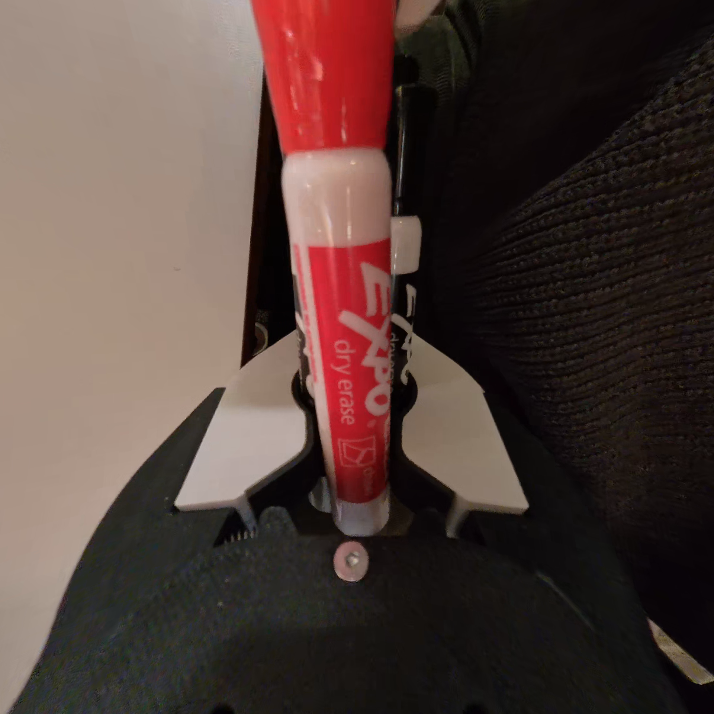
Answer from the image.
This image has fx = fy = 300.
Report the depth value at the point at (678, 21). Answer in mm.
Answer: About 106 millimeters.
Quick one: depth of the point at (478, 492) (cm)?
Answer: About 6.5 centimeters.
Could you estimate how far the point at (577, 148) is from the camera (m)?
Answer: About 0.121 meters.
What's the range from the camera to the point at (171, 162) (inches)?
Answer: About 4.6 inches.
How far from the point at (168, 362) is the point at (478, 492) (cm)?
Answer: About 12.4 centimeters.
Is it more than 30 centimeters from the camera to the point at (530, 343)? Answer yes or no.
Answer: No.
